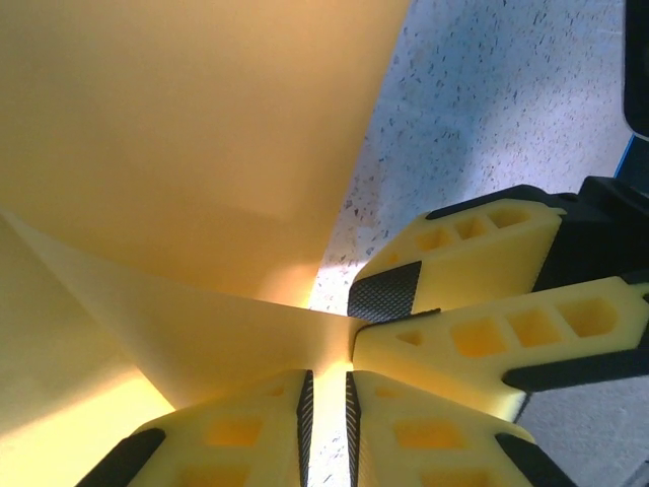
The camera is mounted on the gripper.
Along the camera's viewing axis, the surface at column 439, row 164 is 160 mm out.
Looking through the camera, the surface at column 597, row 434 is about 80 mm away.
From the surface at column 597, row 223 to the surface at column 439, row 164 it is 64 mm.
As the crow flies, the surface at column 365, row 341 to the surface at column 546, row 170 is 235 mm.
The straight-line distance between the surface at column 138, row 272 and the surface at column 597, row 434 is 100 mm.
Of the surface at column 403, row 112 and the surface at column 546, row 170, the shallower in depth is the surface at column 403, row 112.
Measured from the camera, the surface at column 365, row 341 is 98 mm away.
